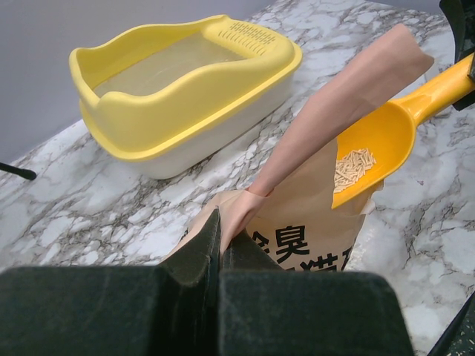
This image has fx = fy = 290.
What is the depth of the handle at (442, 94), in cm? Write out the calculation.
Physical size: about 2.2 cm
Endpoints: (433, 79), (449, 105)
Size in pixels = sqrt((449 - 433)^2 + (105 - 79)^2) = 31 px
Distance = focal length * physical size / size in pixels = 290 * 2.2 / 31 = 20.6 cm
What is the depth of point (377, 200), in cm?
38.0
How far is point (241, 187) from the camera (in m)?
0.438
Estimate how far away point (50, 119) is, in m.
0.614
